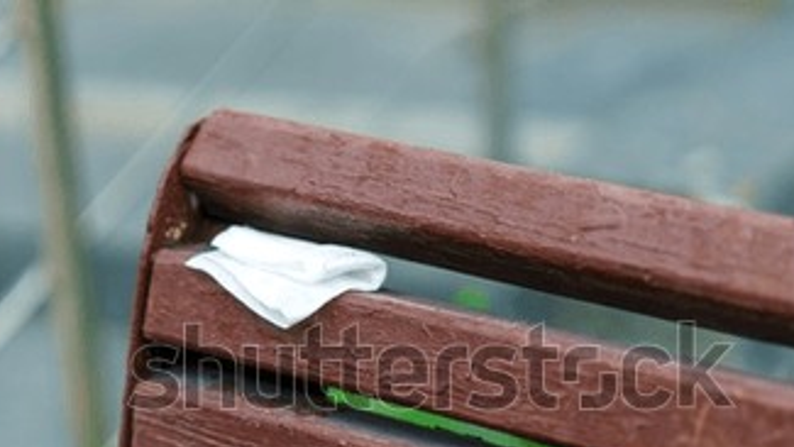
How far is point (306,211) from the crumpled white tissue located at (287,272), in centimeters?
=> 3.3 centimeters
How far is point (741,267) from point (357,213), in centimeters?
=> 20.9 centimeters
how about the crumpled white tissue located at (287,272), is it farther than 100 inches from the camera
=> no
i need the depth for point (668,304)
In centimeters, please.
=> 117.2 centimeters
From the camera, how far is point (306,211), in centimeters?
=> 126.4 centimeters
